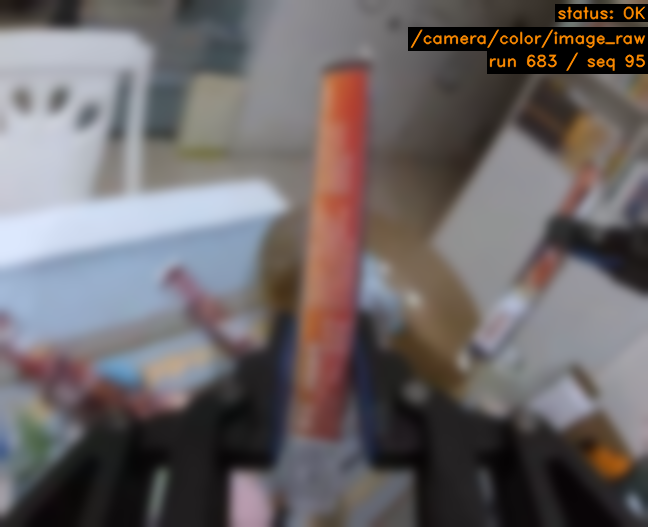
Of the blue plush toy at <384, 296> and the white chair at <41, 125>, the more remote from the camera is the white chair.
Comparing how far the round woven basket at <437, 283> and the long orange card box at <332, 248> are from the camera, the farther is the round woven basket.
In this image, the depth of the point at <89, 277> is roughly 315 mm.
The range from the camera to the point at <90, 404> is 214 mm.
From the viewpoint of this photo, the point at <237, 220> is 472 mm away.
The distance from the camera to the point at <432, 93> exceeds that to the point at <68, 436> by 2379 mm.
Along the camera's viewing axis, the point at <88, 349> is 268 mm out.
